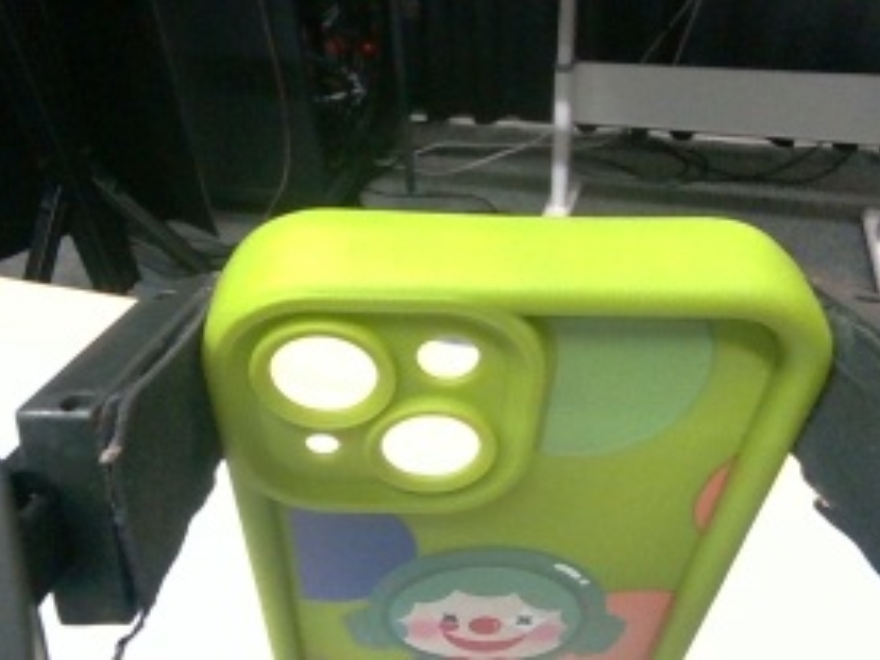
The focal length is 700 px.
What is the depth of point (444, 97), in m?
2.27
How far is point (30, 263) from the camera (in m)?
1.46
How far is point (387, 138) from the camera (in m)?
2.10
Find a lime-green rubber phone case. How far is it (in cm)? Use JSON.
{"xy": [514, 387], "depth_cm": 7.9}
